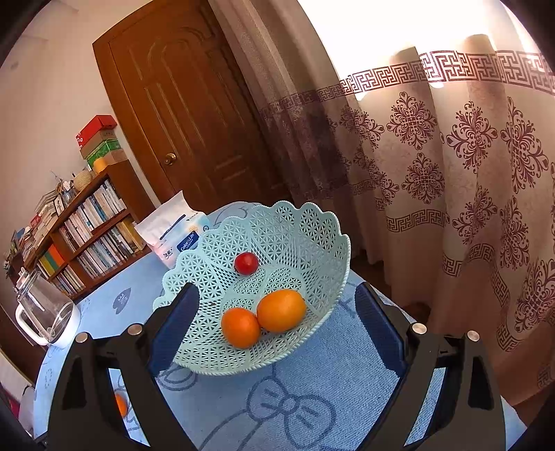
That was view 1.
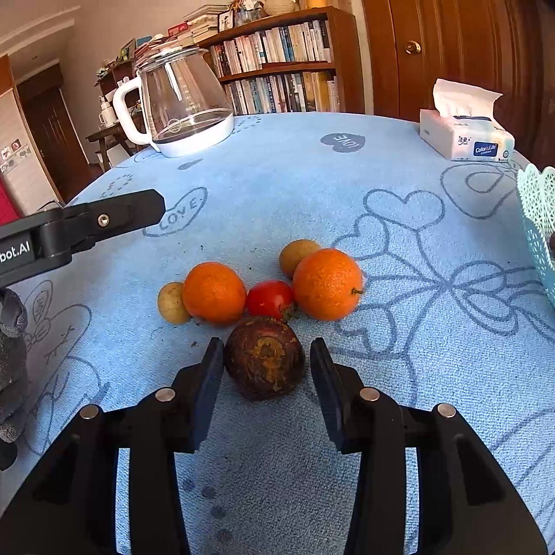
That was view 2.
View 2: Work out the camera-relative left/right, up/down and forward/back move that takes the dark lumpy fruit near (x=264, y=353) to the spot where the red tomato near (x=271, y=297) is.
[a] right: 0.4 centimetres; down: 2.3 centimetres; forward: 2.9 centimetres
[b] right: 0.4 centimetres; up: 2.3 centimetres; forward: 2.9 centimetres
[b]
